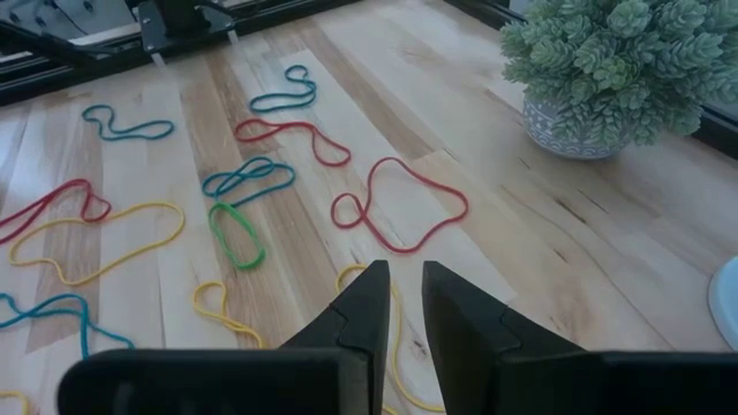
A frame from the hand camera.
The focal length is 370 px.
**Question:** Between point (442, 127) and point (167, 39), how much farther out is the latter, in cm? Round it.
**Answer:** 14

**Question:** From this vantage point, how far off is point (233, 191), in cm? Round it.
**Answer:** 33

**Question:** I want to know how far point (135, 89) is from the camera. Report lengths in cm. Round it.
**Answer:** 48

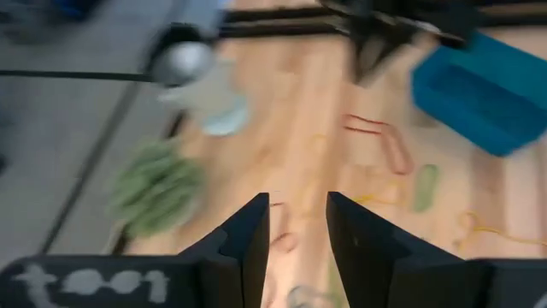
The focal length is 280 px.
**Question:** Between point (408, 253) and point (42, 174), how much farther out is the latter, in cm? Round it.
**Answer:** 187

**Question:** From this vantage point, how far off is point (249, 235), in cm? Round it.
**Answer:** 7

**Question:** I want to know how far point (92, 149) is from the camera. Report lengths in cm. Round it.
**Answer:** 190

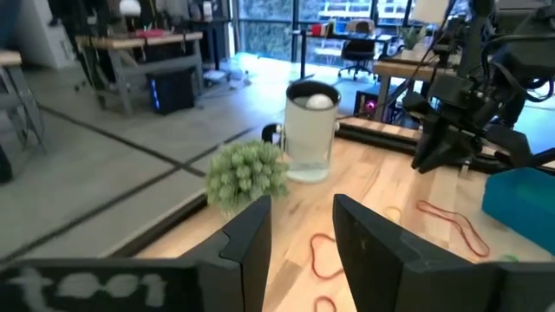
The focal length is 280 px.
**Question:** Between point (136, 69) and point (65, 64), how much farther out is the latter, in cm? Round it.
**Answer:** 132

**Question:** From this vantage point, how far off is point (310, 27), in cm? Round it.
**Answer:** 457

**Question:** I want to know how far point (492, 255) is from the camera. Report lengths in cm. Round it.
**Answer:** 44

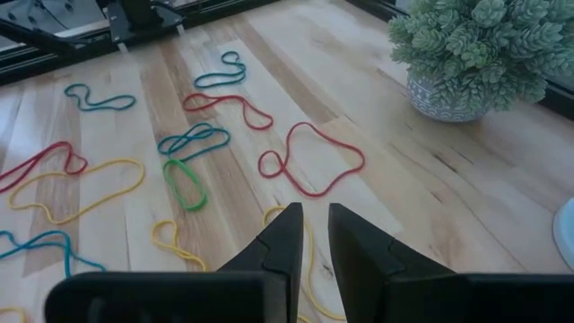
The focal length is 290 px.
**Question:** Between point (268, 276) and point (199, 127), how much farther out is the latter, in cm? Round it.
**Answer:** 32

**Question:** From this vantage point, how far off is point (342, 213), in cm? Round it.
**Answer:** 9

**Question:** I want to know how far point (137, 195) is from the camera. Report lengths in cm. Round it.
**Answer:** 30

